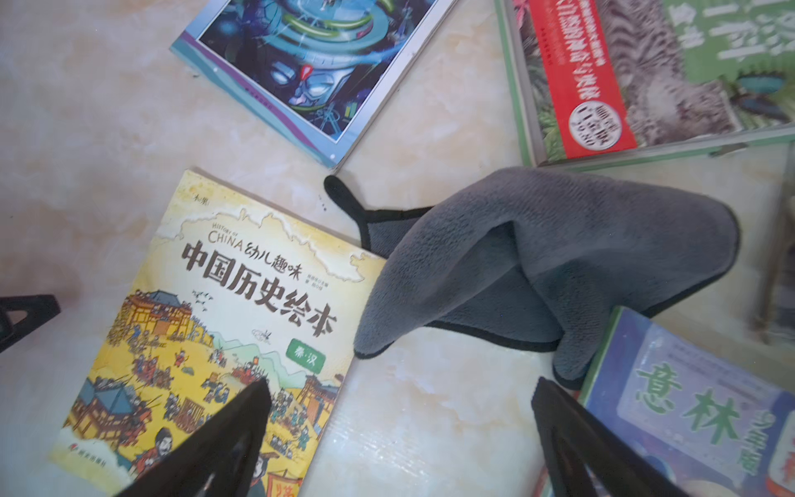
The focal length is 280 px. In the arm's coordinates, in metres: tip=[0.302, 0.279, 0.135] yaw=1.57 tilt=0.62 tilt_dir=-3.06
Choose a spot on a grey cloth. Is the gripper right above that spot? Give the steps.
Grey cloth: pixel (511, 288)
Going straight down, the gripper lands at: (406, 340)
Offset right in the image ≈ 0.081 m
Offset up in the image ≈ 0.038 m
Image right, in the arm's axes = (cos(yaw), sin(yaw)) = (cos(1.57), sin(1.57)) = (0.001, 1.000)
Image up, in the arm's axes = (-sin(yaw), cos(yaw)) = (-1.000, 0.001)
Move = offset right * image right + offset up * image up = 0.081 * (0.001, 1.000) + 0.038 * (-1.000, 0.001) = (-0.038, 0.081) m
Goal = tip + move = (0.302, 0.279) + (-0.038, 0.081) = (0.264, 0.360) m
Length of the move = sqrt((-0.038)^2 + 0.081^2) = 0.089 m
Lined up (within 0.02 m)? 0.089 >= 0.02, so no
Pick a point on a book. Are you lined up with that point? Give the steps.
Book: pixel (244, 302)
Going straight down, the gripper lands at: (406, 340)
Offset right in the image ≈ -0.132 m
Offset up in the image ≈ 0.026 m
Image right, in the arm's axes = (cos(yaw), sin(yaw)) = (cos(1.57), sin(1.57)) = (0.001, 1.000)
Image up, in the arm's axes = (-sin(yaw), cos(yaw)) = (-1.000, 0.001)
Move = offset right * image right + offset up * image up = -0.132 * (0.001, 1.000) + 0.026 * (-1.000, 0.001) = (-0.026, -0.132) m
Goal = tip + move = (0.302, 0.279) + (-0.026, -0.132) = (0.276, 0.147) m
Length of the move = sqrt((-0.026)^2 + (-0.132)^2) = 0.135 m
Lined up (within 0.02 m)? 0.135 >= 0.02, so no
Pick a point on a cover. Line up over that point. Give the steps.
Cover: pixel (310, 61)
Going straight down, the gripper lands at: (406, 340)
Offset right in the image ≈ -0.084 m
Offset up in the image ≈ 0.220 m
Image right, in the arm's axes = (cos(yaw), sin(yaw)) = (cos(1.57), sin(1.57)) = (0.001, 1.000)
Image up, in the arm's axes = (-sin(yaw), cos(yaw)) = (-1.000, 0.001)
Move = offset right * image right + offset up * image up = -0.084 * (0.001, 1.000) + 0.220 * (-1.000, 0.001) = (-0.220, -0.084) m
Goal = tip + move = (0.302, 0.279) + (-0.220, -0.084) = (0.082, 0.195) m
Length of the move = sqrt((-0.220)^2 + (-0.084)^2) = 0.235 m
Already lined up (within 0.02 m)? 0.235 >= 0.02, so no
